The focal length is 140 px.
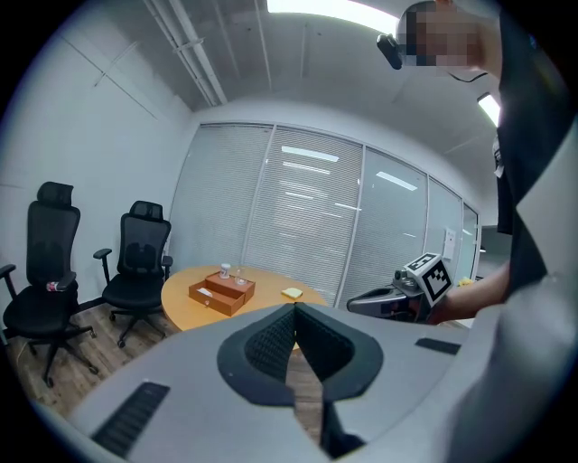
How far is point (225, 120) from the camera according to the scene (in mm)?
1364

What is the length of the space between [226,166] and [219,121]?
72.4 cm

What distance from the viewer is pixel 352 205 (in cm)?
137.1

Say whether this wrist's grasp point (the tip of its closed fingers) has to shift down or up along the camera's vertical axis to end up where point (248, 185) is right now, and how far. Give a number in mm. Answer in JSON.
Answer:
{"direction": "up", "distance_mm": 571}

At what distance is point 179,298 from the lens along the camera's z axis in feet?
1.565

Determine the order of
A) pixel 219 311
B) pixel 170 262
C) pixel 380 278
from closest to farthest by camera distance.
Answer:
pixel 219 311, pixel 170 262, pixel 380 278

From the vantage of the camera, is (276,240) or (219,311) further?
(276,240)

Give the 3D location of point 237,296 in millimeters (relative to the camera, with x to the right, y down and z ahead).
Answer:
(-265, 311, 616)

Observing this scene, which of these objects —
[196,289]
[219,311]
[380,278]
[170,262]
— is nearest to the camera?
[219,311]

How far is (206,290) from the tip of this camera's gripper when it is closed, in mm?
662

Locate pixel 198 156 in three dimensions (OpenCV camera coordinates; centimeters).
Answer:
(-118.0, -97.4, 139.3)

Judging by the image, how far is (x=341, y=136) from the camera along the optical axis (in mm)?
1348

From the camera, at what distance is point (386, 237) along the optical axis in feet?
4.436

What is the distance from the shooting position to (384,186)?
1.362 meters

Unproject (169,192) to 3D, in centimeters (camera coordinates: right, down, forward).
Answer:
(-153.6, -52.2, 133.5)

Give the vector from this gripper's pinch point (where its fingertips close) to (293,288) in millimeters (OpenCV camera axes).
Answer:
(11, 337, 809)

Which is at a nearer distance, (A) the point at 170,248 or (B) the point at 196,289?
(B) the point at 196,289

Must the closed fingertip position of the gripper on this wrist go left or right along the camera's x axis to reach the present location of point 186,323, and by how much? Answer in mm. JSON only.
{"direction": "left", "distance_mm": 382}

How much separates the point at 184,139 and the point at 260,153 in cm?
118.7

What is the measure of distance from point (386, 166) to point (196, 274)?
2.185 m

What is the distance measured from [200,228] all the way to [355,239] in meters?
1.726

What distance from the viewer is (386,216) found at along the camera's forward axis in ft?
4.450

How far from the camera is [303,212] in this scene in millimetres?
1380

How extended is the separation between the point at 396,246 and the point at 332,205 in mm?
896

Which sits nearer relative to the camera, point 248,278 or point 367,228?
point 248,278

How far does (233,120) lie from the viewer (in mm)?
1364

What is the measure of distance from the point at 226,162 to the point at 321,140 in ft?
3.714
